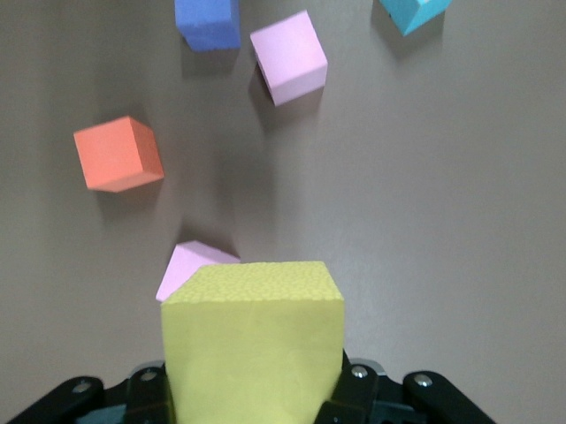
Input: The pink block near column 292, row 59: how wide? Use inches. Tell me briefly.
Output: Probably around 2.5 inches.
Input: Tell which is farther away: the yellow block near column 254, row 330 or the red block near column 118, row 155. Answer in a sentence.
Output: The more distant is the red block.
